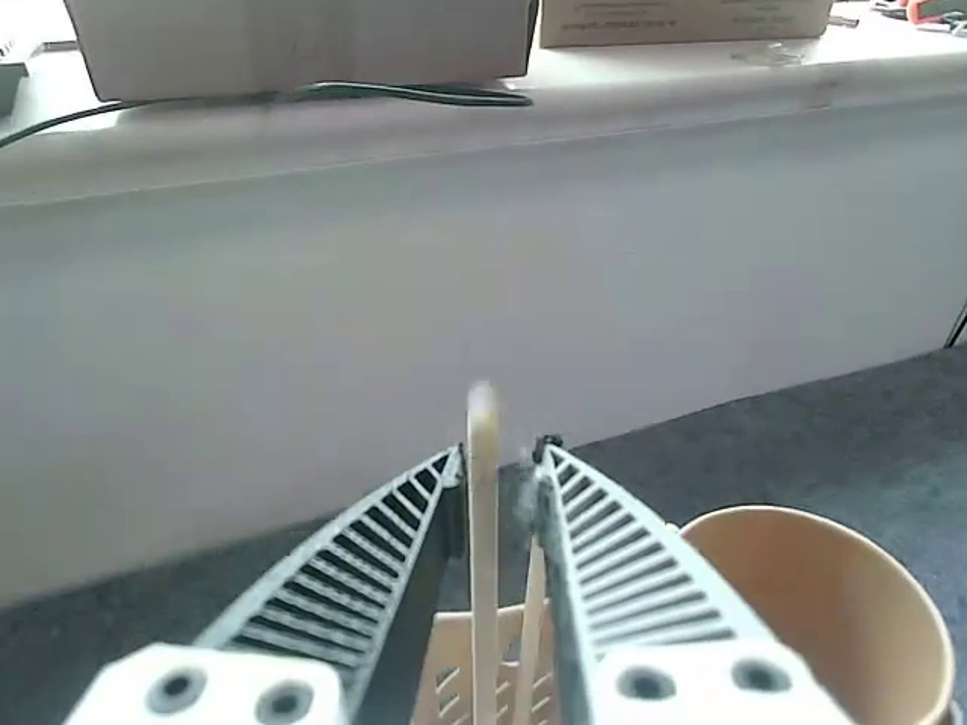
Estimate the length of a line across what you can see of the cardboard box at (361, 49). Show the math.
Physical size ≈ 17.1 cm
Endpoints: (82, 49), (529, 49)
Size in pixels = 529 - 82 = 447 px
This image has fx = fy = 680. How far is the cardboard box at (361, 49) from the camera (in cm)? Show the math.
Depth = focal length · physical size / size in pixels = 680 · 17.1 / 447 = 26.0 cm
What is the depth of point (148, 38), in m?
0.250
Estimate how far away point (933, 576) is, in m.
0.411
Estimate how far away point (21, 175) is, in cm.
25.9
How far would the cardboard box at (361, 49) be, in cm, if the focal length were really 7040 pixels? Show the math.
Depth = focal length · physical size / size in pixels = 7040 · 17.1 / 447 = 269.3 cm
